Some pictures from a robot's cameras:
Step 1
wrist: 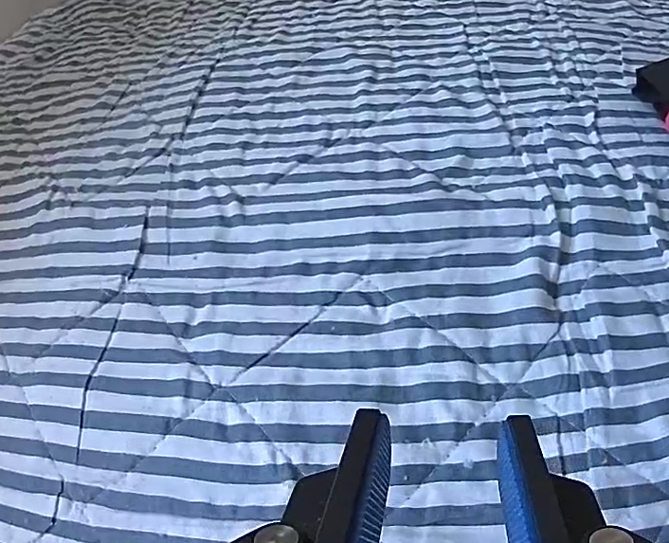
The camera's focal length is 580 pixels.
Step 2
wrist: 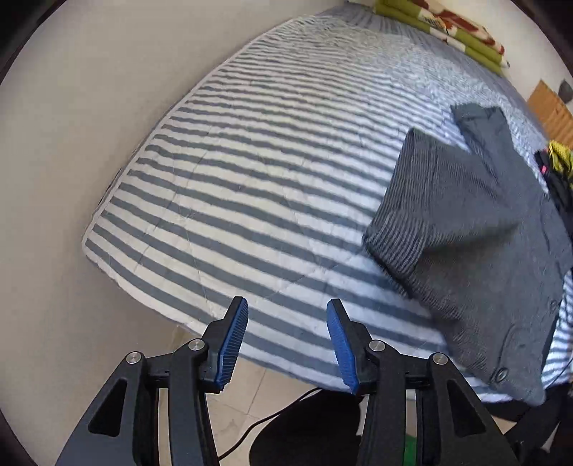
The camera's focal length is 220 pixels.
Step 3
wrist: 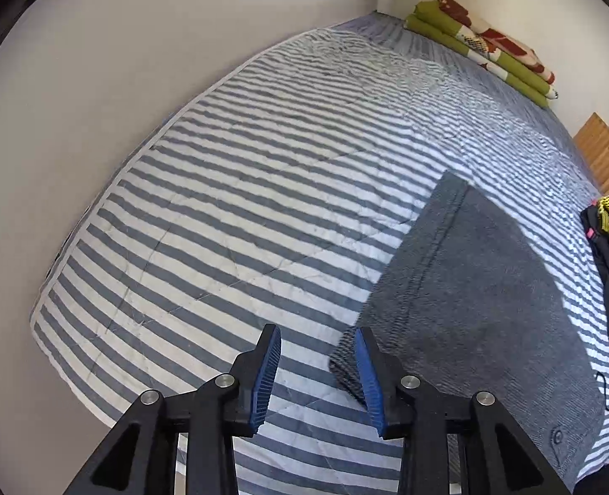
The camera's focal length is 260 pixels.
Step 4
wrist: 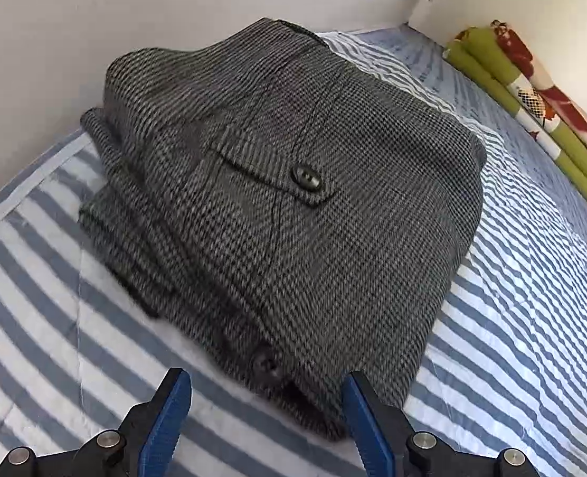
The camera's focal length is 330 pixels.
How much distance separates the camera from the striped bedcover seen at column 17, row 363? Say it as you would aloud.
Twelve centimetres

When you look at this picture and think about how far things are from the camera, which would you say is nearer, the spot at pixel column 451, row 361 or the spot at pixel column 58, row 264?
The spot at pixel column 58, row 264

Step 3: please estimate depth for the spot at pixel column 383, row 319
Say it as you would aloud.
Twenty centimetres

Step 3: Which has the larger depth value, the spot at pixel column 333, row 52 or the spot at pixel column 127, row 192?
The spot at pixel column 333, row 52

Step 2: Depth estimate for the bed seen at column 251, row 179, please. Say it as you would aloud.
Twenty-six centimetres

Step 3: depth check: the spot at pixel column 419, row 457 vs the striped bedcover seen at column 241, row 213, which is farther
The striped bedcover seen at column 241, row 213

